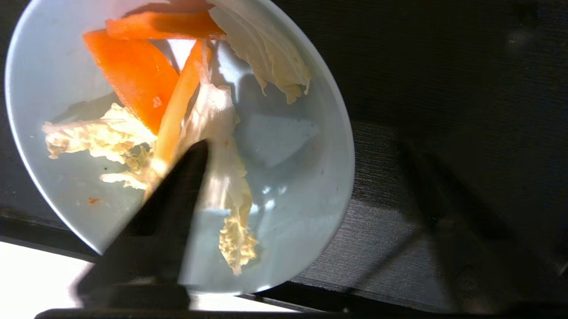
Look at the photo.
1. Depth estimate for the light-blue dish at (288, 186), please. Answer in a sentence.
Measured from the camera, the light-blue dish at (288, 186) is 13.0 cm away.
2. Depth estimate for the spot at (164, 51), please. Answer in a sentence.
Measured from the camera, the spot at (164, 51) is 11.0 cm away.
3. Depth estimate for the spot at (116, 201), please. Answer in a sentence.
Measured from the camera, the spot at (116, 201) is 11.7 cm away.
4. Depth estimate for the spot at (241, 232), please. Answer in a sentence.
Measured from the camera, the spot at (241, 232) is 12.1 cm away.
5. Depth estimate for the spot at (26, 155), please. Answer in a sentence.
Measured from the camera, the spot at (26, 155) is 10.4 cm away.
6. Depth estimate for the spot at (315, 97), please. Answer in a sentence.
Measured from the camera, the spot at (315, 97) is 11.5 cm away.
